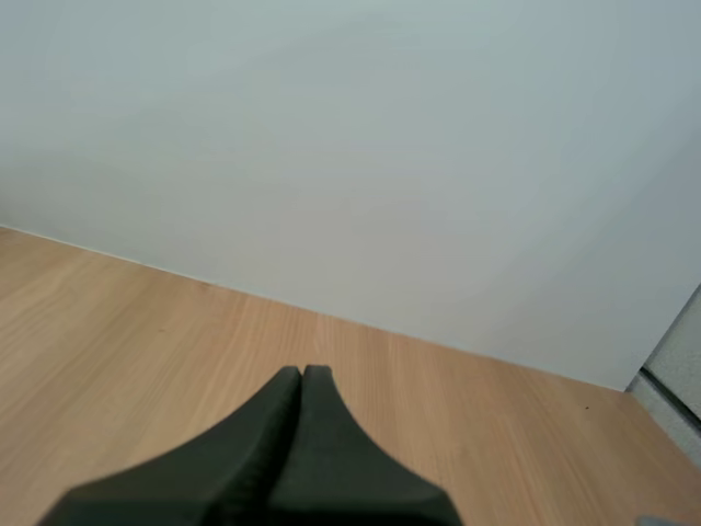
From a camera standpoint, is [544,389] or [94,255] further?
[544,389]

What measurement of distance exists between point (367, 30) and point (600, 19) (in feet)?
0.67

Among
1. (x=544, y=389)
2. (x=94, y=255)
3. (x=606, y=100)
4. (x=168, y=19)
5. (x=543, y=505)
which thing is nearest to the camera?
(x=543, y=505)

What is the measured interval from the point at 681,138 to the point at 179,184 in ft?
1.65

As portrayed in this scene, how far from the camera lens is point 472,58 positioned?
0.38 meters

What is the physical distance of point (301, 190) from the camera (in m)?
0.43

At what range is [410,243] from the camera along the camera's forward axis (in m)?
0.46

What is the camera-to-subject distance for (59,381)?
0.982 ft

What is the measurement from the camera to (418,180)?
428 mm

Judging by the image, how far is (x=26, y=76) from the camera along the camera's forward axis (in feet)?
1.28

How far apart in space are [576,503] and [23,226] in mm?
600

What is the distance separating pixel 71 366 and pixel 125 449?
0.09 m

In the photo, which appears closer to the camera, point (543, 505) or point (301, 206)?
point (543, 505)

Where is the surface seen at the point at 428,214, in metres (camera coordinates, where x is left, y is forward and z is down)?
(-0.079, 0.443, -0.055)

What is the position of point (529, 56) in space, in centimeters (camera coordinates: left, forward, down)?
(-16.0, 38.1, -19.1)

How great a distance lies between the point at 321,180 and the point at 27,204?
1.022 feet

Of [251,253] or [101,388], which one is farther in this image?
[251,253]

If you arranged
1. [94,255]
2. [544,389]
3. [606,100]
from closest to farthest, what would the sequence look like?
1. [606,100]
2. [94,255]
3. [544,389]

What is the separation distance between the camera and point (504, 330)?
0.50 metres

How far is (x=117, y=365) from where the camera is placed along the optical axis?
33.0 cm

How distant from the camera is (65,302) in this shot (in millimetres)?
374

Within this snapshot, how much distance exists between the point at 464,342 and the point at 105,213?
16.82 inches

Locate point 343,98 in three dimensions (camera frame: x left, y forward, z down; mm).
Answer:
(9, 396, -158)
